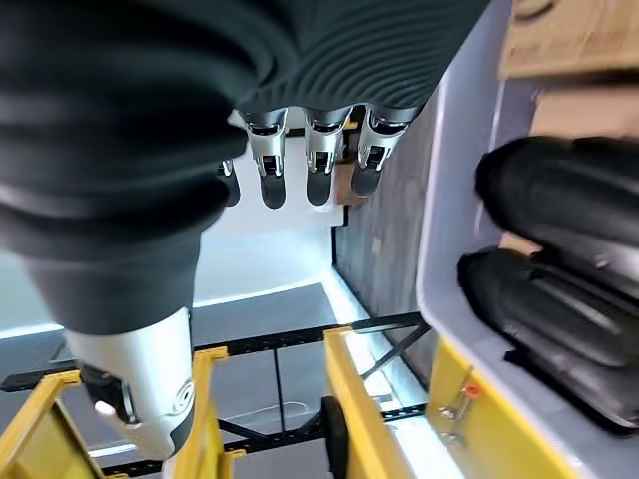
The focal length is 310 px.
Q: Verify: the point at column 275, row 191 has smaller depth from the camera than the point at column 128, row 281. Reply YES or NO.
A: NO
Q: Say the depth of the point at column 351, row 72.
A: about 72 millimeters
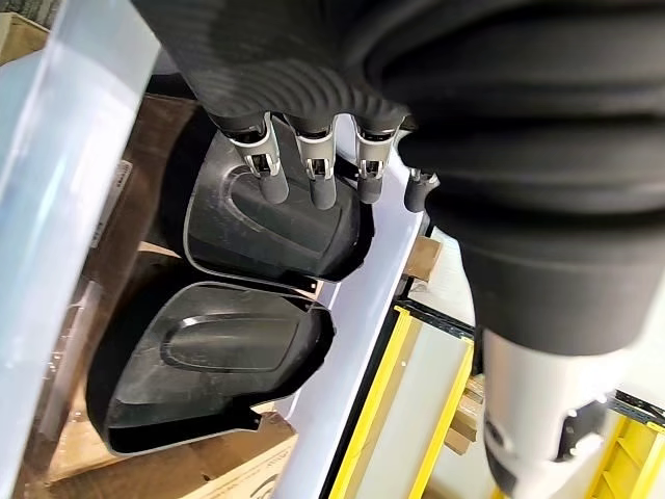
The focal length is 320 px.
Q: Verify: the point at column 166, row 142 has smaller depth from the camera than the point at column 274, row 33. Reply YES or NO.
A: NO
Q: Say the depth of the point at column 156, row 33.
A: about 71 millimeters
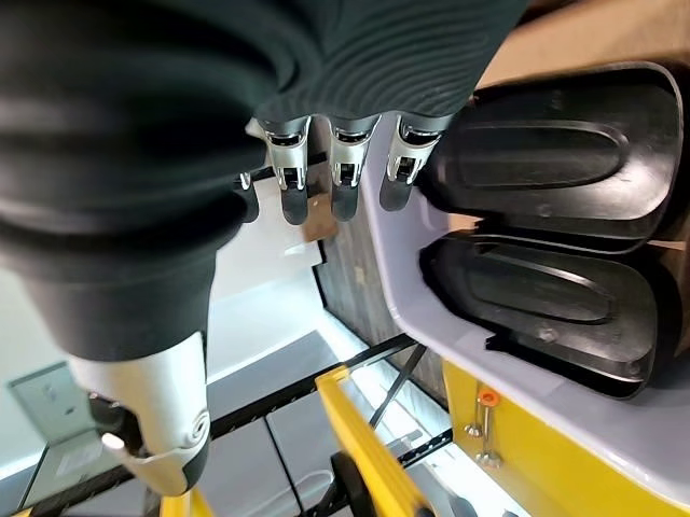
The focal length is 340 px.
Q: Verify: the point at column 659, row 78 has smaller depth from the camera than the point at column 474, row 293. Reply YES or NO.
A: YES
Q: Say the depth of the point at column 177, row 353.
A: about 66 millimeters
